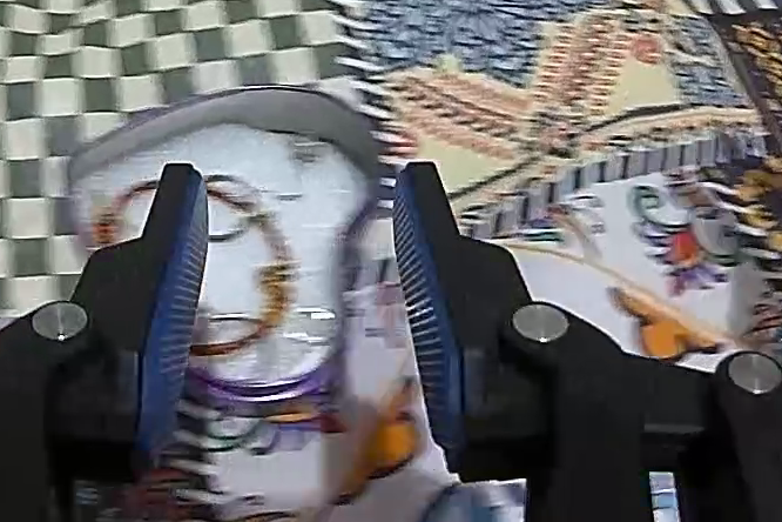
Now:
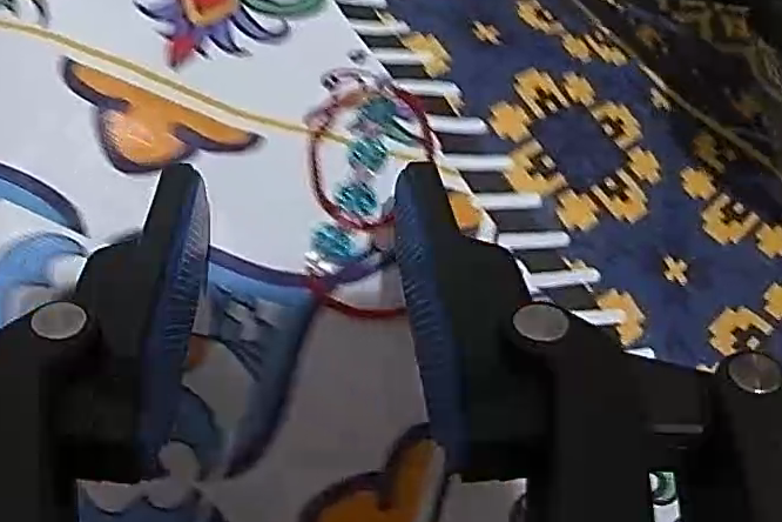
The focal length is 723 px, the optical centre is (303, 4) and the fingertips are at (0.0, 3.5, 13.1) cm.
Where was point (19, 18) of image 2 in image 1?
[567, 250]
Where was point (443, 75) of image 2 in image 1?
out of view
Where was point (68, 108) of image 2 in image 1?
[616, 319]
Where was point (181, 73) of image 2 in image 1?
[678, 300]
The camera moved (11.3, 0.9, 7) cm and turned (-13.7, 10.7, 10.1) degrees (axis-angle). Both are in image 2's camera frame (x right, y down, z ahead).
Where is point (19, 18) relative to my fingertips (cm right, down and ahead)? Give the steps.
Same point in image 1: (567, 250)
Lens distortion: too large to triangulate
Estimated depth ≈ 15.3 cm
Right of the camera ≈ -6.4 cm
Down from the camera ≈ 0.3 cm
Offset = (right, down, depth) - fingertips = (-6.4, 0.3, 15.3) - (0.0, 3.5, 13.1) = (-6.4, -3.2, 2.2) cm
Would closing now pinch that exact spot? no
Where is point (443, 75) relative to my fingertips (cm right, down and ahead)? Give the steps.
Same point in image 1: out of view, so can't triangulate
Estimated depth ≈ 15.9 cm
Right of the camera = (x - centre x) × depth / focal length = (443 - 303) × 15.9 / 723 = 3.1 cm
Down from the camera = (y - centre y) × depth / focal length = (75 - 4) × 15.9 / 723 = 1.6 cm
Offset = (right, down, depth) - fingertips = (3.1, 1.6, 15.9) - (0.0, 3.5, 13.1) = (3.1, -1.9, 2.8) cm
Would closing now pinch that exact spot? no
